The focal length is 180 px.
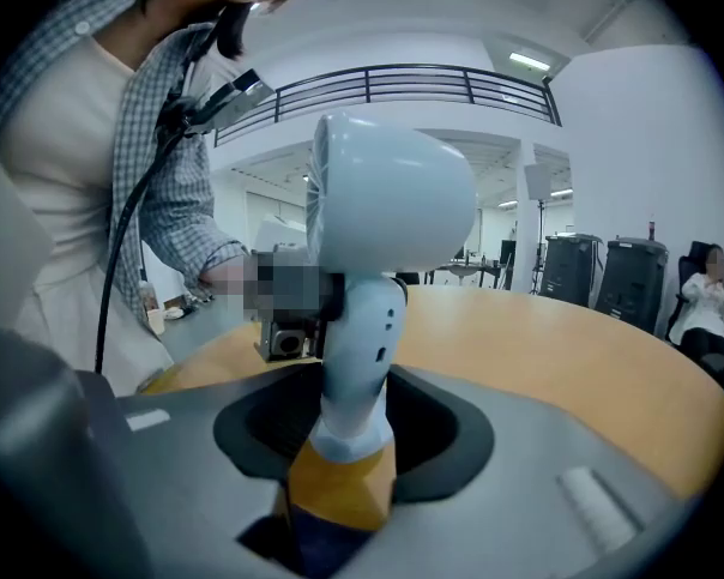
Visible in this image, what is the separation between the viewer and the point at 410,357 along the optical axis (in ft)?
0.862

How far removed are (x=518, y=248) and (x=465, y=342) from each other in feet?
7.859

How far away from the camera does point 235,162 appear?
206.9 cm

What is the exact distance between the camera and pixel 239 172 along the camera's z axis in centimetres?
276.5

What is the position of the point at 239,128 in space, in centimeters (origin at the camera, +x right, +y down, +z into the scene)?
(-194.2, -252.0, 189.6)

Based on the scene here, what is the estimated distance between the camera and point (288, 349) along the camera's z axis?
0.164 meters

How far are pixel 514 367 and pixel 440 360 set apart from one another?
0.113 m

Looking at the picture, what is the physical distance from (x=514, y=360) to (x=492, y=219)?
19.199 ft

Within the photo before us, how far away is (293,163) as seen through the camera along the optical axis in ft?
8.975

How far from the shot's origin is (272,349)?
0.506ft

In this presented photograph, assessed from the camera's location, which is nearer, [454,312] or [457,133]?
[454,312]

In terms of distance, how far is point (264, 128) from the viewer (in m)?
1.809

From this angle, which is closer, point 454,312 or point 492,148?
point 454,312

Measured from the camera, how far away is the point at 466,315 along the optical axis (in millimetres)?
385

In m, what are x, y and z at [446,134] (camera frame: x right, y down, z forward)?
(1.028, -1.834, 1.631)

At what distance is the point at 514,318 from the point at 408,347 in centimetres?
27.8
